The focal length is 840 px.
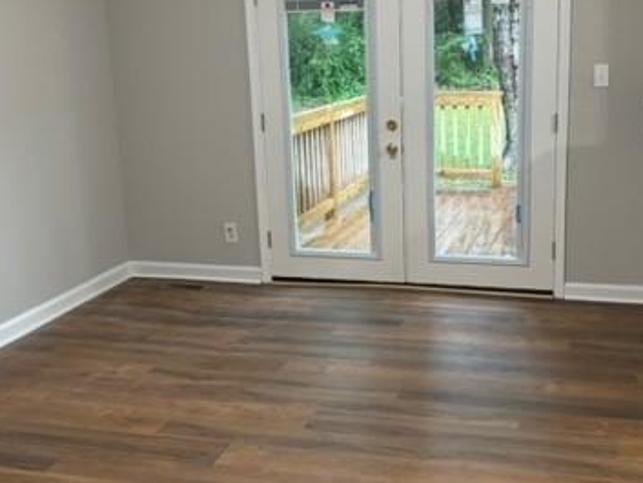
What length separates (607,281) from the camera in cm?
455

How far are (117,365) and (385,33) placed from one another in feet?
7.37

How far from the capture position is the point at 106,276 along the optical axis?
5.21 meters

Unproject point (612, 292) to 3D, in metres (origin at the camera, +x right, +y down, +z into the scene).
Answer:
(1.62, 0.28, 4.55)

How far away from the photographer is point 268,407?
3488mm

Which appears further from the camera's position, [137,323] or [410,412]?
[137,323]

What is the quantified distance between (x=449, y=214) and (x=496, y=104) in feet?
2.27

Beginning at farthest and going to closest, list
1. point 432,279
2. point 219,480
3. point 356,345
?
1. point 432,279
2. point 356,345
3. point 219,480

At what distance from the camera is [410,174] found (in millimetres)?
4760

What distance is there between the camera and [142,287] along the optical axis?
5.24 metres

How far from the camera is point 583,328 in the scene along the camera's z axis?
4164mm

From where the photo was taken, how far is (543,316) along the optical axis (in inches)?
173

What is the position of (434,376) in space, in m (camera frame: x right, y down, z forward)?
(0.50, 0.60, 3.70)

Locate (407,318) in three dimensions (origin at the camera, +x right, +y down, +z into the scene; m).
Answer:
(0.46, 0.41, 4.45)

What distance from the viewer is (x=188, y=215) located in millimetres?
5266

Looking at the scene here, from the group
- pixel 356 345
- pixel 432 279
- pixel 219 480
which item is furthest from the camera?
pixel 432 279

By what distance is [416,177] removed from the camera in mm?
4758

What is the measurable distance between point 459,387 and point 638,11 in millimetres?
2175

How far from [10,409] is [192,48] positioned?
92.7 inches

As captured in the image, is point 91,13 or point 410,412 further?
point 91,13

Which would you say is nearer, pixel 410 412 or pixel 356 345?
pixel 410 412

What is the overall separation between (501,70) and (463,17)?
0.36 m

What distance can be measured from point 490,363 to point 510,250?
43.1 inches
